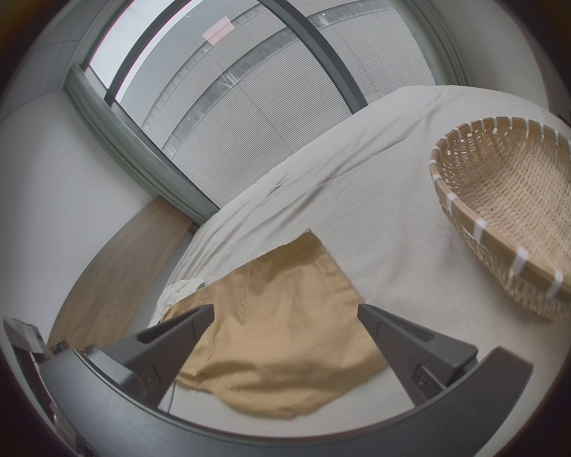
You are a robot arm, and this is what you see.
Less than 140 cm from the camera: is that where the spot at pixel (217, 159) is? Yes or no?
Yes
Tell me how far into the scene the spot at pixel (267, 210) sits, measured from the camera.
50.8 cm
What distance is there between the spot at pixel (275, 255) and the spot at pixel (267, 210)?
26.4 cm
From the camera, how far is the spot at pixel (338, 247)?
22.8 cm
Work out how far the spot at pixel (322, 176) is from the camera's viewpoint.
41.2 cm
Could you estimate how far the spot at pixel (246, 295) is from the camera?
27.0 cm
